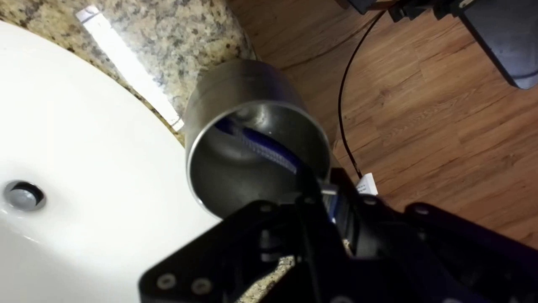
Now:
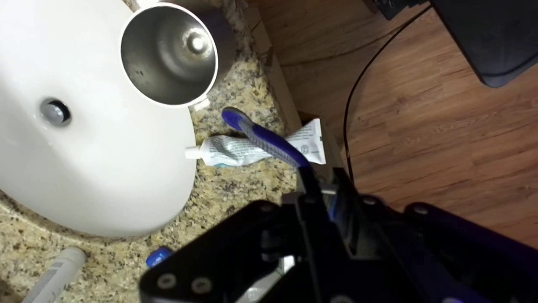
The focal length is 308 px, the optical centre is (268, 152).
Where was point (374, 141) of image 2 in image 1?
[363, 137]
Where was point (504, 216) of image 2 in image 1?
[494, 186]
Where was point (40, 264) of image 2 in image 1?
out of view
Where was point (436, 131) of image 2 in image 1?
[421, 116]
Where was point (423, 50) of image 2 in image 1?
[399, 39]
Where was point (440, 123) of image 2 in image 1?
[424, 109]
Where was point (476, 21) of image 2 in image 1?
[507, 19]
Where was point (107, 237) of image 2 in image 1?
out of view
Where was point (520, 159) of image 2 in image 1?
[503, 130]
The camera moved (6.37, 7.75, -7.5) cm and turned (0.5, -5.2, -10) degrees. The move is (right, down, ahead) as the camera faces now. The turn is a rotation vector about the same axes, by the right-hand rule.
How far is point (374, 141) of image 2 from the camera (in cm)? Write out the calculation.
Same point in image 1: (363, 137)
Lens distortion: small
Corrected for the turn = (363, 137) rotated by (-0.5, 5.2, 10) degrees = (395, 159)
Disparity in x = 395 - 374 = 21 px
Pixels from centre = 395 - 268 = 127 px
Depth = (focal length * move right - pixels from centre * move ahead) / disparity = (308 * 6.37 - 127 * (-7.5)) / 21 = (1961.96 - (-952.5)) / 21 = 2914.46 / 21 = 138.8 cm
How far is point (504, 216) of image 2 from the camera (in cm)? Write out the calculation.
Same point in image 1: (494, 186)
Lens distortion: small
Corrected for the turn = (494, 186) rotated by (-0.5, 5.2, 10) degrees = (530, 236)
Disparity in x = 530 - 504 = 26 px
Pixels from centre = 530 - 268 = 262 px
Depth = (focal length * move right - pixels from centre * move ahead) / disparity = (308 * 6.37 - 262 * (-7.5)) / 26 = (1961.96 - (-1965)) / 26 = 3926.96 / 26 = 151.0 cm
